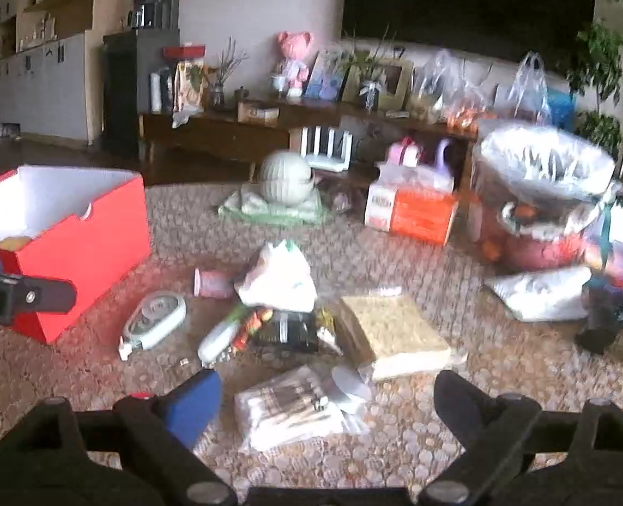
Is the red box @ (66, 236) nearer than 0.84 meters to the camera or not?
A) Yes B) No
A

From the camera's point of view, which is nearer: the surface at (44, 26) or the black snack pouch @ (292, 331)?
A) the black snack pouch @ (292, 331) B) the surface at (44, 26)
A

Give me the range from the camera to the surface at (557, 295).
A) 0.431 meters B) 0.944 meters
A

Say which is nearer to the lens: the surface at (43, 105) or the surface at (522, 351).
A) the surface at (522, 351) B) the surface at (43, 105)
A

